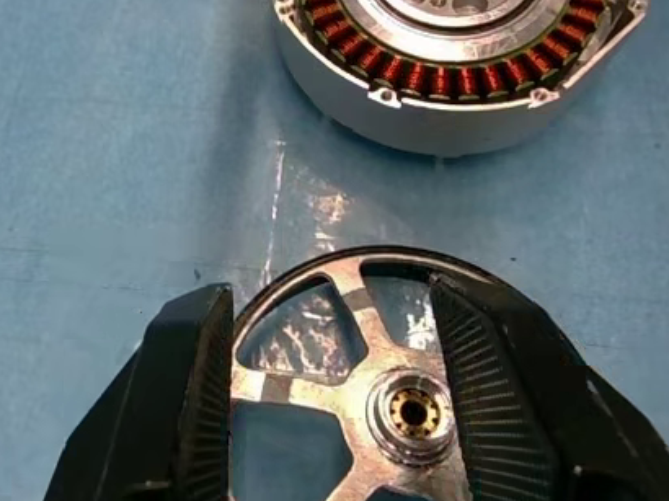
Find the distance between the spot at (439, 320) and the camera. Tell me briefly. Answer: The spot at (439, 320) sits about 11.5 cm away.
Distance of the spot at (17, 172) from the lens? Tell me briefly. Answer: I'd estimate 17.2 cm.
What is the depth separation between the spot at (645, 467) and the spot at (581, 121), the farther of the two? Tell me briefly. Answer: I'd say 11.2 cm.
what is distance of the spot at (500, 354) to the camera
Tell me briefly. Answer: The spot at (500, 354) sits about 8.2 cm away.
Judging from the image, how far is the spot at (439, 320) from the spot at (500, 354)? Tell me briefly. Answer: 3.3 cm
